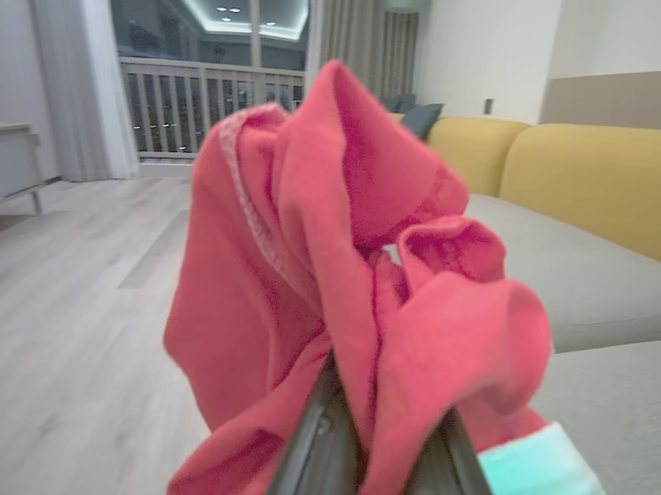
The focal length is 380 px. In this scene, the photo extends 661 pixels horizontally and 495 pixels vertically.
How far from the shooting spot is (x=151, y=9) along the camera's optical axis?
3.551 m

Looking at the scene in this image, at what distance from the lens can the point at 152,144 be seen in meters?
3.881

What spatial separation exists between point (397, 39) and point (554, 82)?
2.210 meters

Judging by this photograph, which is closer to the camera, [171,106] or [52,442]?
[52,442]

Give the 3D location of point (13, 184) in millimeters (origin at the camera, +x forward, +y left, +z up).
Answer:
(2179, 1672, 335)

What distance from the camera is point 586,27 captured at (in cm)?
187.3

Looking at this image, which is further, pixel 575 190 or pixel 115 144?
pixel 115 144

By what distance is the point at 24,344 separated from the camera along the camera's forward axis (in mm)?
1193

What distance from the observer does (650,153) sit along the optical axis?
1.009m

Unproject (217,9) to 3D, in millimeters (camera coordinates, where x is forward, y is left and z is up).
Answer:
(3655, 1042, 2216)

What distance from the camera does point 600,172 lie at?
1180 mm

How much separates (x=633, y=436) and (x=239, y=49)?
4.208 metres

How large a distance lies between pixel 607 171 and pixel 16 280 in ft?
7.276

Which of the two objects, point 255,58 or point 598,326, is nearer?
point 598,326

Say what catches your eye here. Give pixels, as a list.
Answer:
- red garment (347,280)

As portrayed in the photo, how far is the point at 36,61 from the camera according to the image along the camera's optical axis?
3.038m

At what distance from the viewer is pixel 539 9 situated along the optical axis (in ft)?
6.453

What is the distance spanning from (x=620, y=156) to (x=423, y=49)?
2846mm
